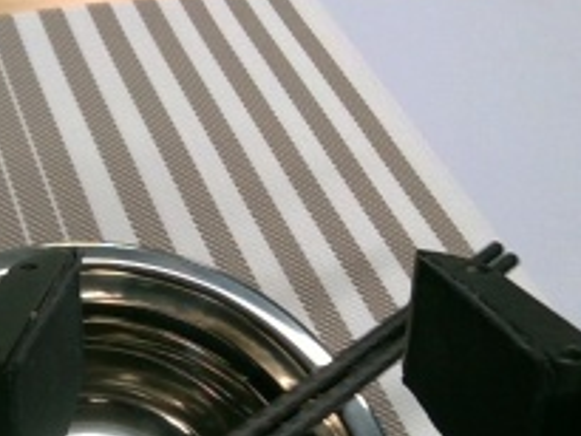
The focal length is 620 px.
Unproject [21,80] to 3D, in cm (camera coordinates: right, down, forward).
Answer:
(-11.1, -5.7, 24.3)

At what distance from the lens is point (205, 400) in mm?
166

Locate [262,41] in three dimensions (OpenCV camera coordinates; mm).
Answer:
(-15, -83, 299)

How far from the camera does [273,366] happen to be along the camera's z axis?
0.505 feet

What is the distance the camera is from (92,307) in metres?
0.153

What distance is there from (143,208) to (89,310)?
0.076 meters

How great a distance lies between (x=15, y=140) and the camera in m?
0.226

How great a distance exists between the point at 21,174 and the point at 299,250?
10.7cm

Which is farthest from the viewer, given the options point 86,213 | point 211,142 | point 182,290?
point 211,142

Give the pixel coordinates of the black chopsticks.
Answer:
(259, 431)

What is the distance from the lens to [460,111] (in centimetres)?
30.6

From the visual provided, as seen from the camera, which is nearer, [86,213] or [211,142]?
[86,213]

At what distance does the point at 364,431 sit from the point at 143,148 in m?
0.145

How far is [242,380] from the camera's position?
16.0 cm

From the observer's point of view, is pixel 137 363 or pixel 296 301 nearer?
pixel 137 363

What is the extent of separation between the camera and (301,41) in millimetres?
306

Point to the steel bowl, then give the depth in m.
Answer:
(301, 346), 0.151 m

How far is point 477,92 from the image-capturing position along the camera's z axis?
318 mm

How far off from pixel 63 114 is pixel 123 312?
11.7 cm
